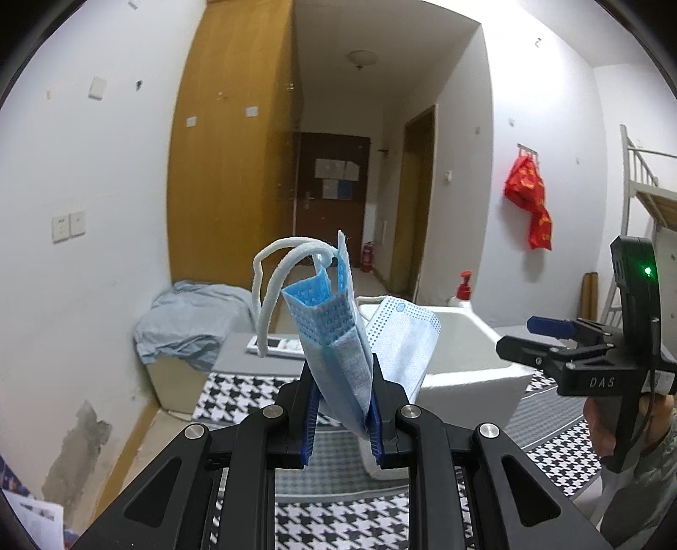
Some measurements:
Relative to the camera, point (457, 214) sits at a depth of 1.6 m.
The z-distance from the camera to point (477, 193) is 1.4 m.
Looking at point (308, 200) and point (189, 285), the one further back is point (308, 200).
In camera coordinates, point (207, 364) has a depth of 1.0 m.
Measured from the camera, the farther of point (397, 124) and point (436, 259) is point (397, 124).
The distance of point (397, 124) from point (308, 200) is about 1.7 m.
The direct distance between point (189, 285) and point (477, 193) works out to 1.8 m.
